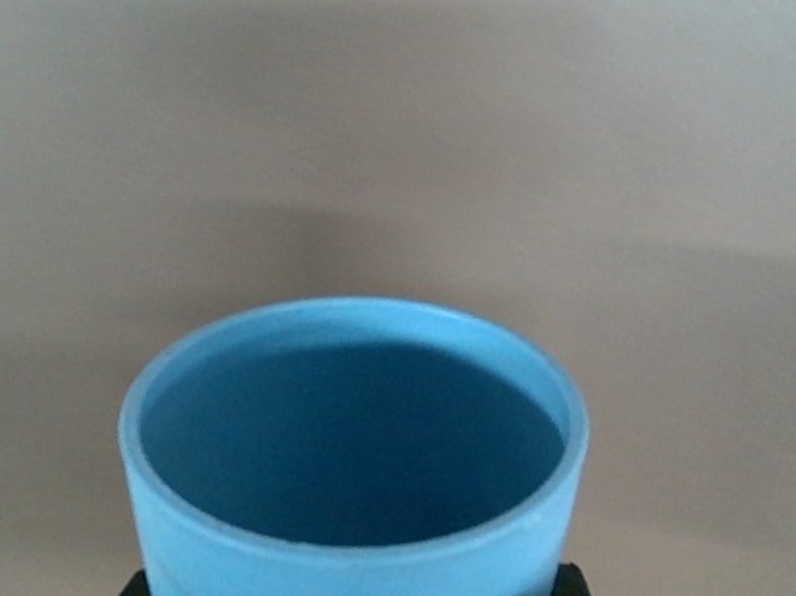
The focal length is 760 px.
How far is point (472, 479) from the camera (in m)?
0.167
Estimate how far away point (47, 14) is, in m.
0.243
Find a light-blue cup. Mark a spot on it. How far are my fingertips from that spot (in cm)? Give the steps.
Where the fingertips would meet: pixel (357, 589), depth ≈ 16.4 cm
Light-blue cup: pixel (353, 468), depth ≈ 17.5 cm
Forward = object depth - fingertip depth = 17.5 - 16.4 = 1.1 cm
Right of the fingertips ≈ -0.2 cm
Down from the fingertips ≈ -2.4 cm
Distance = sqrt(forward^2 + right^2 + down^2) = sqrt(1.1^2 + (-0.2)^2 + (-2.4)^2) = 2.6 cm
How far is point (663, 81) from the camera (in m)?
0.227
